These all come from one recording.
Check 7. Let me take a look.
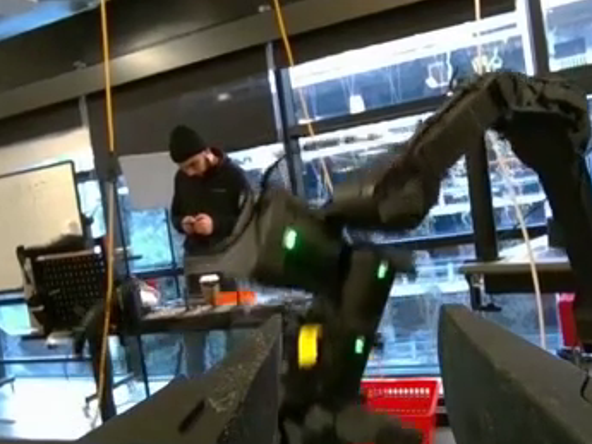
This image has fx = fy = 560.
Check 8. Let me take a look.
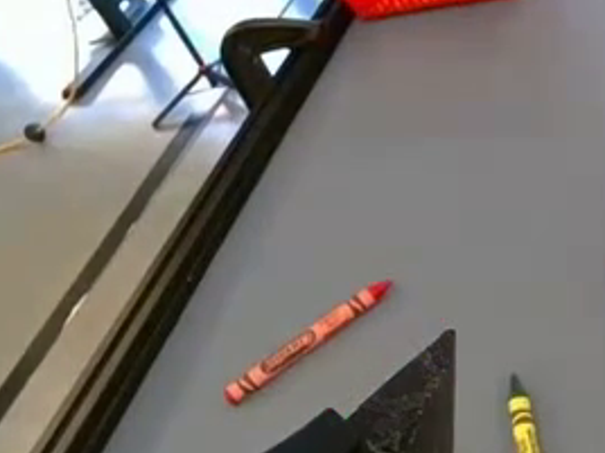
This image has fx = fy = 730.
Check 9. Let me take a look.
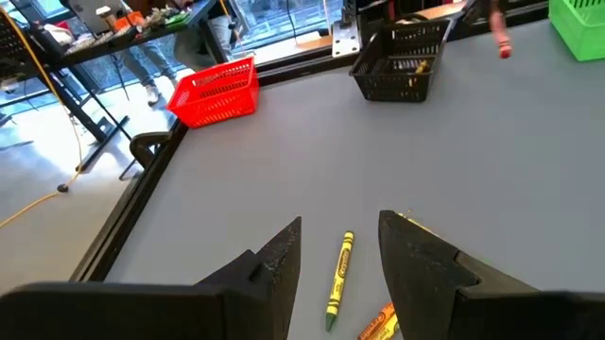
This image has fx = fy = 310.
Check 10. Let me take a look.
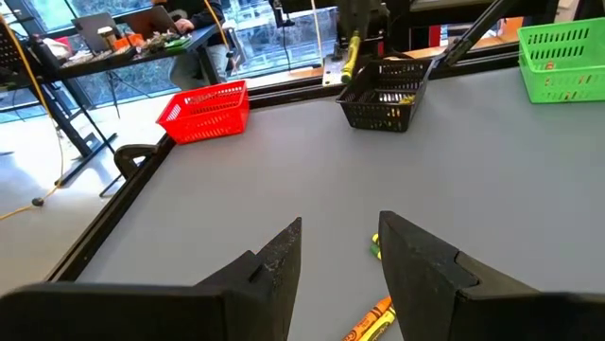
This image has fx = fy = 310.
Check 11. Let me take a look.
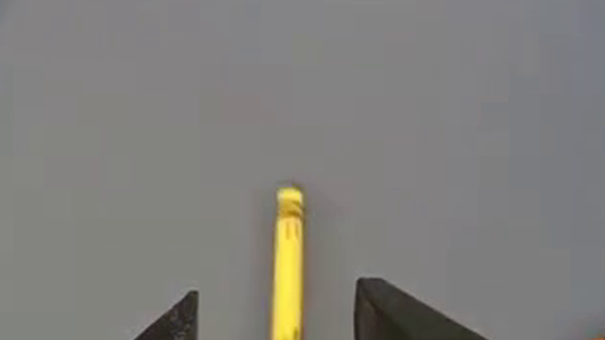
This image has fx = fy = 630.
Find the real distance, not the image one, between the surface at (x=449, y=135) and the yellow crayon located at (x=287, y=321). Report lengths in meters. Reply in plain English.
Measured point to point, the surface at (x=449, y=135) and the yellow crayon located at (x=287, y=321) are 0.09 m apart.
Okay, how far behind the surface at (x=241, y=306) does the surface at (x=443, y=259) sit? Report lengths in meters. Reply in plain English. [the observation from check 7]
The additional distance from the camera to the surface at (x=443, y=259), beyond the surface at (x=241, y=306), is 0.91 m.
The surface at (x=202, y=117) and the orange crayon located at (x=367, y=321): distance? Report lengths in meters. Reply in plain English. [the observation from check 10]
Measured point to point, the surface at (x=202, y=117) and the orange crayon located at (x=367, y=321) are 0.41 m apart.
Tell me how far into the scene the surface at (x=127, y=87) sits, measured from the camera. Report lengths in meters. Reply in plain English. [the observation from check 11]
The z-distance from the camera to the surface at (x=127, y=87) is 0.24 m.
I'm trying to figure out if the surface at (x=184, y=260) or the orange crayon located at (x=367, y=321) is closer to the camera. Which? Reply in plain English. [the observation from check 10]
Of the orange crayon located at (x=367, y=321) and the surface at (x=184, y=260), the one nearer the lens is the orange crayon located at (x=367, y=321).
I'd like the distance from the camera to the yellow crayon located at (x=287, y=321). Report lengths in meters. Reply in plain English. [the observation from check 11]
Measured from the camera, the yellow crayon located at (x=287, y=321) is 0.19 m away.
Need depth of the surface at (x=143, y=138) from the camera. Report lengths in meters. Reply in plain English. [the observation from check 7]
The scene depth at the surface at (x=143, y=138) is 3.81 m.
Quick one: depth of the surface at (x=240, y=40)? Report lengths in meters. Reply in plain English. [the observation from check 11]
Along the camera's viewing axis, the surface at (x=240, y=40) is 0.26 m out.
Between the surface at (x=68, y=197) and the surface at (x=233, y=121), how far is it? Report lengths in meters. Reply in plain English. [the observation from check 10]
As the crow flies, the surface at (x=233, y=121) to the surface at (x=68, y=197) is 2.24 m.
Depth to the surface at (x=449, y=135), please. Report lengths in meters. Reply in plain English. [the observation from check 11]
The camera sees the surface at (x=449, y=135) at a depth of 0.23 m.
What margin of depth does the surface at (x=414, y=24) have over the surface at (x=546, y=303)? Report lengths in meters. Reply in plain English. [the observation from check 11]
The additional distance from the camera to the surface at (x=414, y=24), beyond the surface at (x=546, y=303), is 0.06 m.
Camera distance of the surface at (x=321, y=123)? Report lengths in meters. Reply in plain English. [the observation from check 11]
The surface at (x=321, y=123) lies at roughly 0.24 m from the camera.
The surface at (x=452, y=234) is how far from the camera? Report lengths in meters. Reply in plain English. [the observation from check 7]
The surface at (x=452, y=234) lies at roughly 3.19 m from the camera.
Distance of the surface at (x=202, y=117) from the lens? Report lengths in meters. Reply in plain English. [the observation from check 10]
The estimated depth of the surface at (x=202, y=117) from the camera is 0.52 m.
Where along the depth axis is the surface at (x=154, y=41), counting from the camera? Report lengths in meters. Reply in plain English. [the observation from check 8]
The camera's distance to the surface at (x=154, y=41) comes out to 2.87 m.
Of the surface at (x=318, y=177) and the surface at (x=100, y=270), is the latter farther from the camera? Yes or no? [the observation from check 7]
no
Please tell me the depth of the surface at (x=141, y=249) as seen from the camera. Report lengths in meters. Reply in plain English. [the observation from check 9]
The range from the camera to the surface at (x=141, y=249) is 0.37 m.
